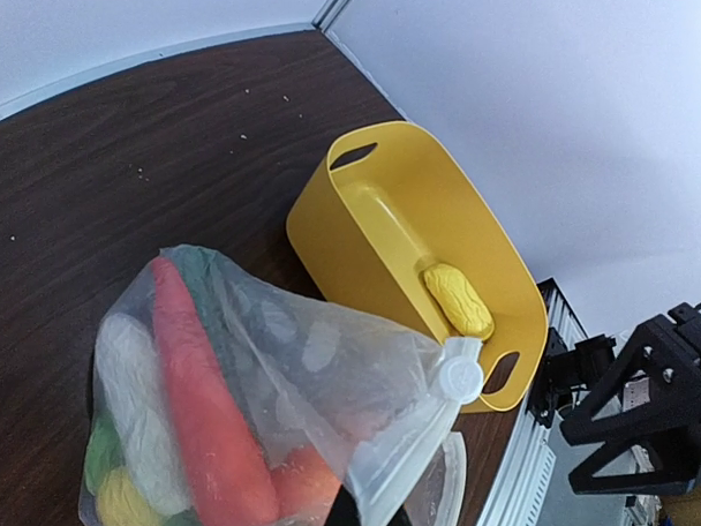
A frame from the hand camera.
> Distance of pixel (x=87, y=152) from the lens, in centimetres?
31.7 cm.
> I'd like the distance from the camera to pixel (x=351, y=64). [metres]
0.646 m.
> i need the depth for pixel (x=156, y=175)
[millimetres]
353 mm.
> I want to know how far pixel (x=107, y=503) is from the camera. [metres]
0.159 m.
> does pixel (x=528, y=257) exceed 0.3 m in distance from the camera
Yes.
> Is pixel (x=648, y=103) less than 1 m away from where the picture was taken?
Yes.
